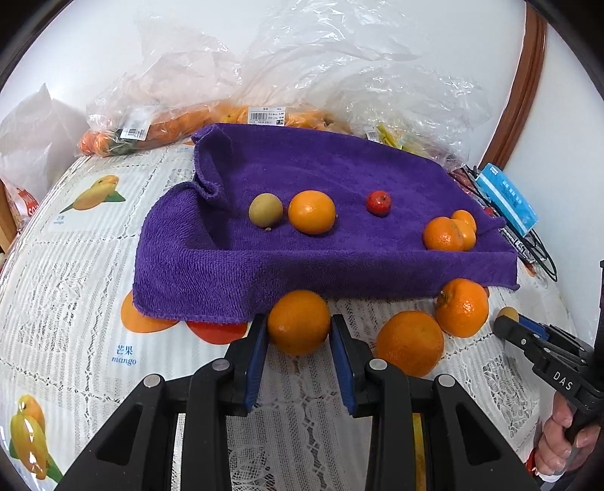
**A robot reported the orange at (x=298, y=331) as the less distant object compared with the greenish round fruit at (x=265, y=210). Was that report accurate?
(A) yes (B) no**
A

**If you extend the line from the greenish round fruit at (x=265, y=210) through the small red fruit at (x=378, y=203) beyond the small red fruit at (x=378, y=203), does it keep heading left or right horizontally?
(A) right (B) left**
A

